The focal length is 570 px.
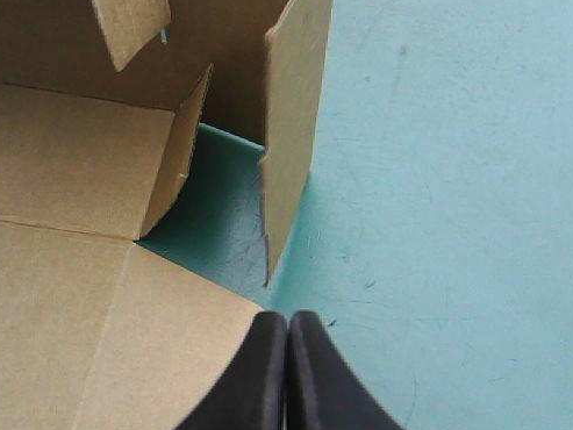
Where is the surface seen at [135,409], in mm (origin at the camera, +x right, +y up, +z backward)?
(-82, -105, -314)

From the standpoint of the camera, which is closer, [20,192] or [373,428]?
[373,428]

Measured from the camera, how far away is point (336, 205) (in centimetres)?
36.9

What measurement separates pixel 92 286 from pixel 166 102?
12.7 cm

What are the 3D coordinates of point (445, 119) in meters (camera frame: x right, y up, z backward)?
(0.110, 0.066, -0.397)

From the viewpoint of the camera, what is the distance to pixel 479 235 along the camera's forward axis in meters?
0.359

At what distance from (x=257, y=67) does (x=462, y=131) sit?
6.10 inches

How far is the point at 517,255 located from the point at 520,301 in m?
0.029

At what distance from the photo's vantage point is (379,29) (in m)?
0.433

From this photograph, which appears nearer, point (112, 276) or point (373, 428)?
point (373, 428)

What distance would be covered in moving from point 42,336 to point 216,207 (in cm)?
12.6

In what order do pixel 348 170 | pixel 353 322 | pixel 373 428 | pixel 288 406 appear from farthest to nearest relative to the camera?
pixel 348 170 > pixel 353 322 > pixel 288 406 > pixel 373 428

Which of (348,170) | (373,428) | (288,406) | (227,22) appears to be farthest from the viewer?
(348,170)

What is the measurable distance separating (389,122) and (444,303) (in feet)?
0.429

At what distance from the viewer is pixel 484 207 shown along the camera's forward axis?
367mm

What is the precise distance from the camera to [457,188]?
1.224 ft

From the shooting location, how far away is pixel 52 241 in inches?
13.98

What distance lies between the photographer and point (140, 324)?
336 mm

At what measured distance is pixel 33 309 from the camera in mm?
337

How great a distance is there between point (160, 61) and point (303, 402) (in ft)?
0.949

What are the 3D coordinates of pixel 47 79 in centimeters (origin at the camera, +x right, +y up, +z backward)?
(-15.8, 9.0, -37.8)

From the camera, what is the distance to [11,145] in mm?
377

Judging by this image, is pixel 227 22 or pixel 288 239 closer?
pixel 227 22
